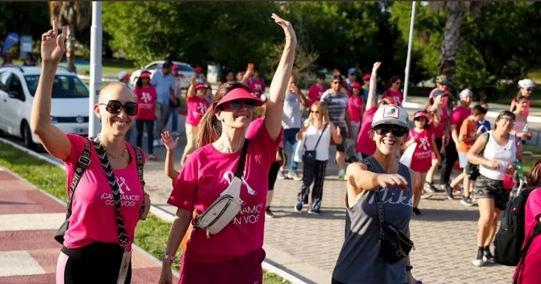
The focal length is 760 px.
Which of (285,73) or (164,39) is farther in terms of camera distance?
(164,39)

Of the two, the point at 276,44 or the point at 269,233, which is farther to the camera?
the point at 276,44

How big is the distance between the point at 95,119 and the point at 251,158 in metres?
7.82

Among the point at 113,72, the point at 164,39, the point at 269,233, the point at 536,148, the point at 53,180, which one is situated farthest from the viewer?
the point at 113,72

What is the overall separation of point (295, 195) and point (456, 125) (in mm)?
2855

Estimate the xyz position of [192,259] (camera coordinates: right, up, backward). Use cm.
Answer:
(-43, -65, -416)

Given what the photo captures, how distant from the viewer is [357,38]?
4616cm

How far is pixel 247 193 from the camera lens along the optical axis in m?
4.07

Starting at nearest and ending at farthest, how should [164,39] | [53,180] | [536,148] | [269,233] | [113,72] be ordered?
[269,233] → [53,180] → [536,148] → [164,39] → [113,72]

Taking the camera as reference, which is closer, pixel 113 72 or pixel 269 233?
pixel 269 233

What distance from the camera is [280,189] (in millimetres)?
12164

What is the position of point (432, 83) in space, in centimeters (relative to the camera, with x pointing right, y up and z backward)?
(1135, 408, -5312)

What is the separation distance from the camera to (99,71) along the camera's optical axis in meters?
11.2

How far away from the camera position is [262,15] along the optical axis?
41.9 meters

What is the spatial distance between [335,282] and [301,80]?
35.4 metres

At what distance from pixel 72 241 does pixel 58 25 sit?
113 centimetres

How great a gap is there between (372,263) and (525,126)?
883 centimetres

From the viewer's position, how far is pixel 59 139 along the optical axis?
3834 mm

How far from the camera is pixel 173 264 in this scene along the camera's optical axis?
7484 millimetres

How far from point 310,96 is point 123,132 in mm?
12925

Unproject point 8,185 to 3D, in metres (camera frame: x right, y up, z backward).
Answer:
(-3.95, -0.66, -11.42)

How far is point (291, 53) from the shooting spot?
4.37 meters

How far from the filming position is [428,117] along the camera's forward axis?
449 inches
